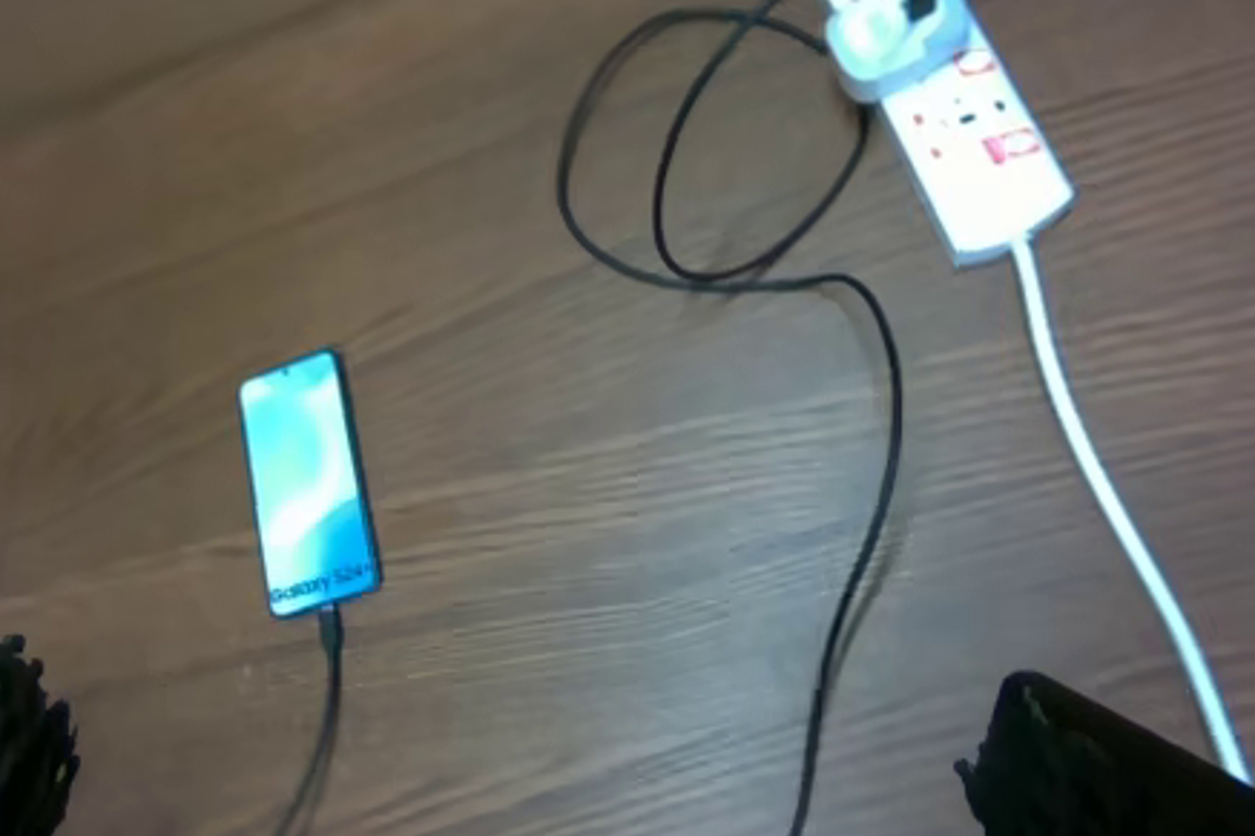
| depth at the phone (inches) | 22.4 |
| the phone major axis length (inches) | 6.2 |
